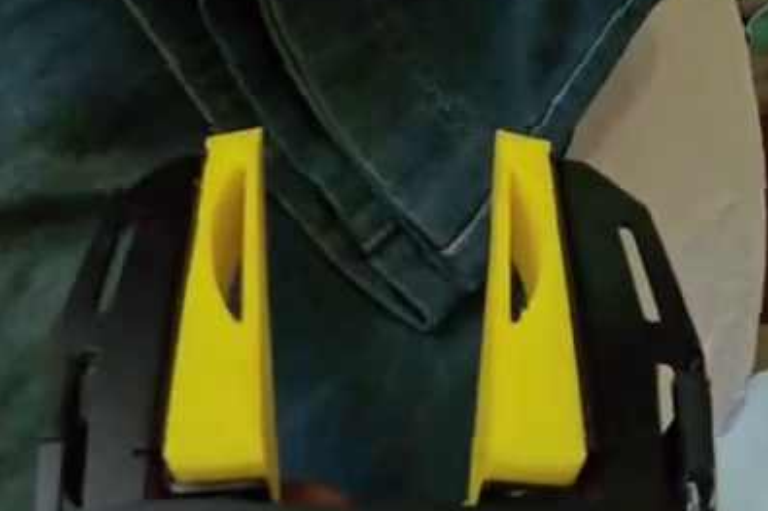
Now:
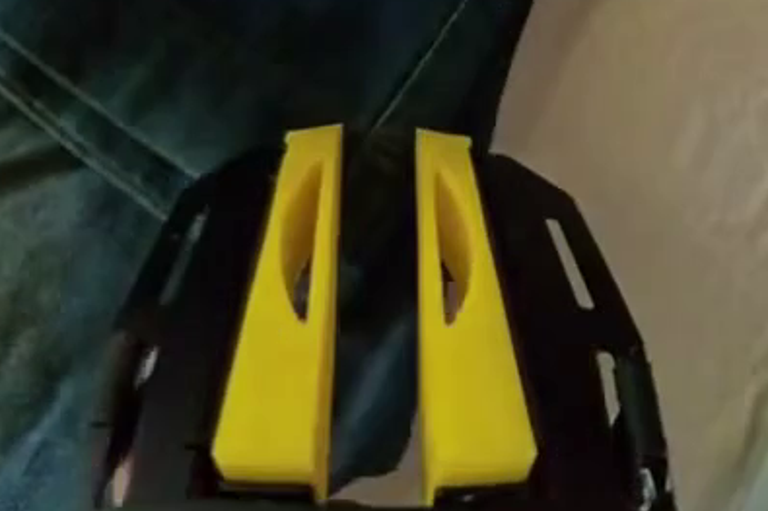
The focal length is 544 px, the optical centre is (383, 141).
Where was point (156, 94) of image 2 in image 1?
[295, 157]
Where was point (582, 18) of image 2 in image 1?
[593, 149]
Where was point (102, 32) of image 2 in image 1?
[244, 73]
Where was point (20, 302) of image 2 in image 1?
hidden
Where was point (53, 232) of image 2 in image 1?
hidden
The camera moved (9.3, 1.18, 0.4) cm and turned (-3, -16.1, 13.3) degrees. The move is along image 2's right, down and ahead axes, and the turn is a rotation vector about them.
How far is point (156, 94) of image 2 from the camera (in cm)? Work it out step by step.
Same point in image 1: (295, 157)
Lens distortion: too large to triangulate
Depth ~ 16.5 cm
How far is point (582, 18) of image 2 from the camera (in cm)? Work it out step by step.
Same point in image 1: (593, 149)
Lens distortion: too large to triangulate
Depth ~ 23.5 cm
